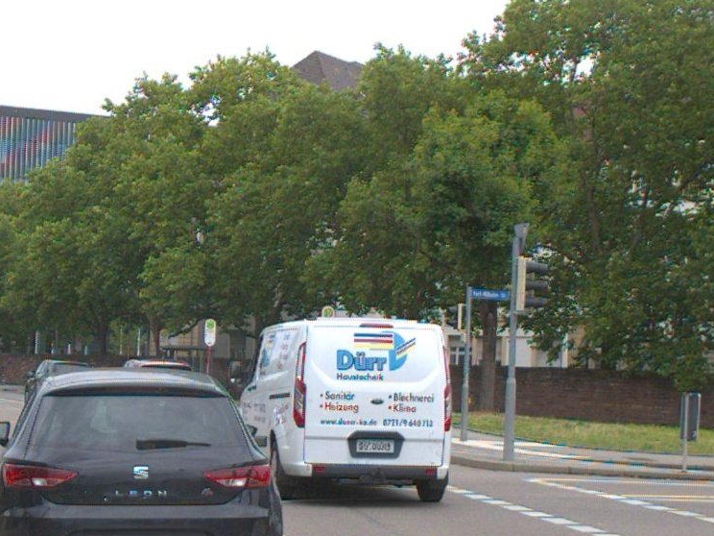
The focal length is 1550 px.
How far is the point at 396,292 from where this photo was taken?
7102 centimetres

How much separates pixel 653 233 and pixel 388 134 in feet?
45.2

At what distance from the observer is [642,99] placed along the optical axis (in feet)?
208

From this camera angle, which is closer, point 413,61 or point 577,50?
point 577,50

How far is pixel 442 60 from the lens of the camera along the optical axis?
7396 centimetres

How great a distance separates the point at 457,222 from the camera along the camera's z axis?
50.5m

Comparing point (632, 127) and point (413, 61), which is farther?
point (413, 61)

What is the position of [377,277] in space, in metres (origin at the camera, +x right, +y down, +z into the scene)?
(0.90, 0.39, 72.34)

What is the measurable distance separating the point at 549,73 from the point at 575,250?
26.5ft

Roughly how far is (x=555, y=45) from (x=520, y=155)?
16.2 metres

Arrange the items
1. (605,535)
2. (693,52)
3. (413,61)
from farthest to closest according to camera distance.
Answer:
1. (413,61)
2. (693,52)
3. (605,535)

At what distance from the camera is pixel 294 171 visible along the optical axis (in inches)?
2939

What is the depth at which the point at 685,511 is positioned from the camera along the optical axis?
60.2 ft

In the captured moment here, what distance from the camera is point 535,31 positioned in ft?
222

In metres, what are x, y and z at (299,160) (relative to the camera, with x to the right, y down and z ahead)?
(-2.80, -4.95, 75.79)

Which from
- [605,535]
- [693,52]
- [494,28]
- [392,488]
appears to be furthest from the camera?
[494,28]

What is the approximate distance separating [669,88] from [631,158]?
10.5m

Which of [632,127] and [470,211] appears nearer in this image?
[470,211]

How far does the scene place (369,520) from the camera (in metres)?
15.9

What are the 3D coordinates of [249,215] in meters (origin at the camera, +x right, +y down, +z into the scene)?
(-5.28, -2.45, 76.67)

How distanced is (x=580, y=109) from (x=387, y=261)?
1089 centimetres

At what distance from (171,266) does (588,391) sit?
2202 cm

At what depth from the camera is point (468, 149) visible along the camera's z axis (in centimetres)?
5031
